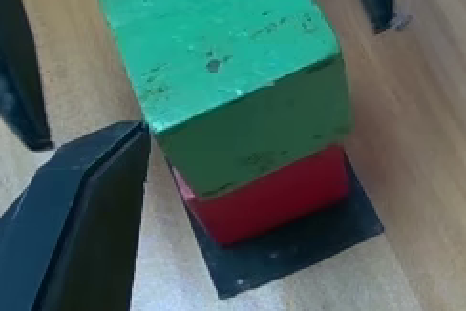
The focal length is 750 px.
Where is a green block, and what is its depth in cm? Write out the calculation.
Position in the image: (228, 44)
Edge pixels: (138, 96), (324, 17)
Size in pixels = sqrt((324 - 138)^2 + (96 - 17)^2) = 202 px
True size ≈ 4.2 cm
Distance = focal length * true size / size in pixels = 750 * 4.2 / 202 = 15.6 cm
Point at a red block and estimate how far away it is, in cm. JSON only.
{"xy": [314, 182], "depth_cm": 20.8}
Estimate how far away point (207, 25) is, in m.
0.161
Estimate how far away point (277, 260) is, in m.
0.215
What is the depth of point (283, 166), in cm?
19.5
